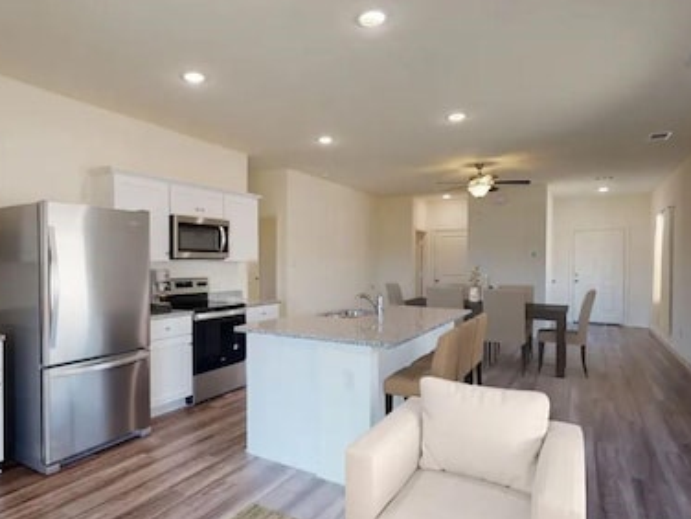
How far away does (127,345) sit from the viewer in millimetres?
3418

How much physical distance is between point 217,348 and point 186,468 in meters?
1.68

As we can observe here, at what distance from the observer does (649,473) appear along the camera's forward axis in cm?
323

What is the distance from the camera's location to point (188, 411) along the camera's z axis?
4205 millimetres

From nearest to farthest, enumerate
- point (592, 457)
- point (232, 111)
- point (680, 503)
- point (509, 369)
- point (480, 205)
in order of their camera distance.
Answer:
1. point (680, 503)
2. point (592, 457)
3. point (232, 111)
4. point (509, 369)
5. point (480, 205)

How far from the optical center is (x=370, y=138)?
5.31 meters

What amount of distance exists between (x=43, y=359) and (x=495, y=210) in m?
7.69

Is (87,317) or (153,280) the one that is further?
(153,280)

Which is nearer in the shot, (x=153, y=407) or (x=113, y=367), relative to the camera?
(x=113, y=367)

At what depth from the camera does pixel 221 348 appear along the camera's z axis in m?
4.69

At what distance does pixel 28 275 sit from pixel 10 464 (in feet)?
4.25

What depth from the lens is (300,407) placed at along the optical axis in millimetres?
3135

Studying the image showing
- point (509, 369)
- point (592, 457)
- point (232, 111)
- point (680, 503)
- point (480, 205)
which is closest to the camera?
point (680, 503)

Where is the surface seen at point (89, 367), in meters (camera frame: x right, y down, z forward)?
(-1.77, 0.74, 3.13)

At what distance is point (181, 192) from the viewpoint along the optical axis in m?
4.52

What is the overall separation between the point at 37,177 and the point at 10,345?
1328 millimetres

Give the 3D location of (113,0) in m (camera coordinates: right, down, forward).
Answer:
(-1.20, -1.32, 2.39)

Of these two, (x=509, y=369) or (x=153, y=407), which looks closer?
(x=153, y=407)

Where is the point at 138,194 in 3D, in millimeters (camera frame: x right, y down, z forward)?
(-1829, -572, 4086)

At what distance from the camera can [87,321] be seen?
10.2 ft

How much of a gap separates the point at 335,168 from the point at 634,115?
11.6 feet

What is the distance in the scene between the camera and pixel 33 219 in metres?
2.92

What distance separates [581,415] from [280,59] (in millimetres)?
3801
